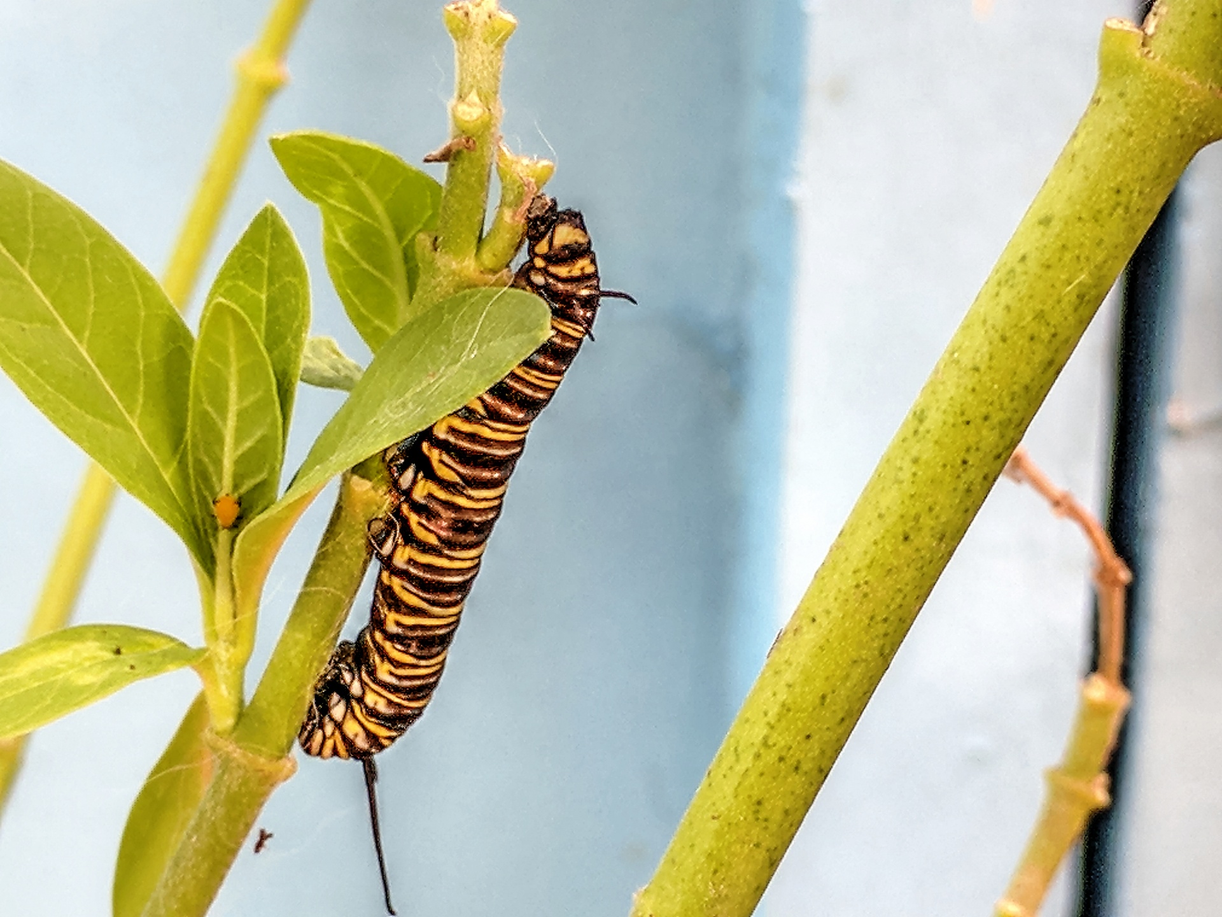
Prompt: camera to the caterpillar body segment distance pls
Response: About 96 millimetres.

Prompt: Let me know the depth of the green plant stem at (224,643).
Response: About 85 millimetres.

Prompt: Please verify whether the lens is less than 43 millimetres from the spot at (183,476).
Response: no

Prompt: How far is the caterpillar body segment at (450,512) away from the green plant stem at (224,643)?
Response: My estimate is 18 millimetres.

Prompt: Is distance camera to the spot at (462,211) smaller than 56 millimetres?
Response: no

